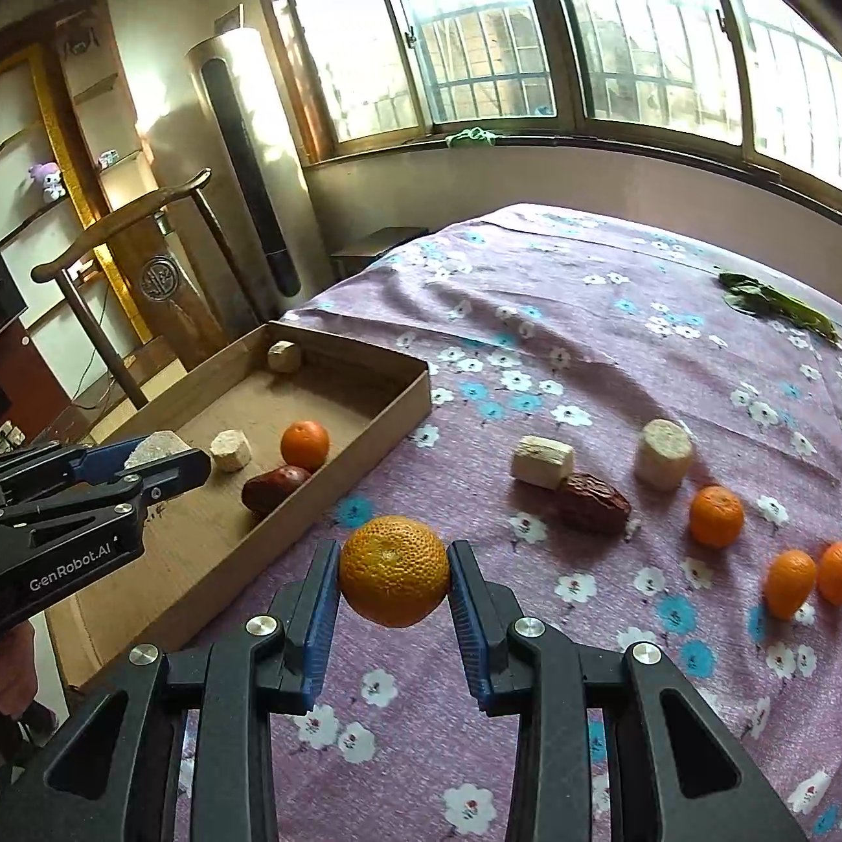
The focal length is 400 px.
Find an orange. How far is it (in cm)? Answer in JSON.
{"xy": [394, 568], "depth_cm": 10.2}
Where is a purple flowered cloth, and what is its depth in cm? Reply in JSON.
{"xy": [566, 361], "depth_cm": 28.4}
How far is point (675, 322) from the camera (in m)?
0.306
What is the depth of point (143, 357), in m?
1.643
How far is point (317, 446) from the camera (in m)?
0.256
